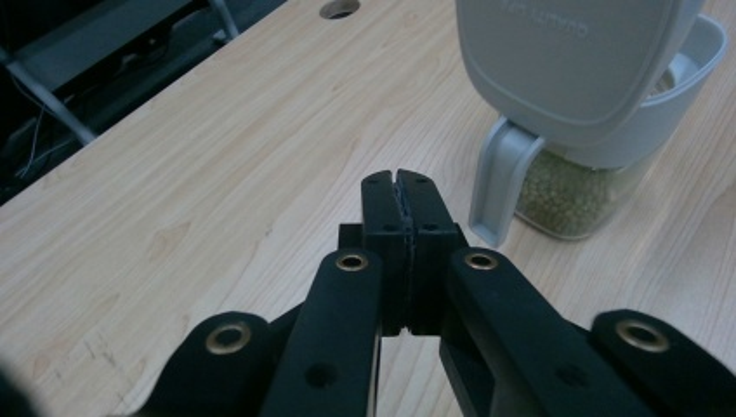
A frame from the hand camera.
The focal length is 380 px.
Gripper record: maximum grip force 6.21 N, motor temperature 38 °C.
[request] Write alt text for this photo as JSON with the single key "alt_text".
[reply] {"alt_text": "A black robot gripper with closed jaws in front of an open container of small greenish grains on a wood-grain table."}
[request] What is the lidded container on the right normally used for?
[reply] It is normally used for storing dry food such as grains or beans.
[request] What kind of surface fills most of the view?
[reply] It is a light tabletop with a wood-grain pattern.
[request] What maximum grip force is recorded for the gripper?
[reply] The recorded maximum grip force is 6.21 N.
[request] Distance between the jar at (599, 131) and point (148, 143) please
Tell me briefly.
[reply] The Euclidean distance from the jar at (599, 131) to point (148, 143) measures 38.3 cm.
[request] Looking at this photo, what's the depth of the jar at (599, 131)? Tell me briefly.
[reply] The range from the camera to the jar at (599, 131) is 13.6 cm.
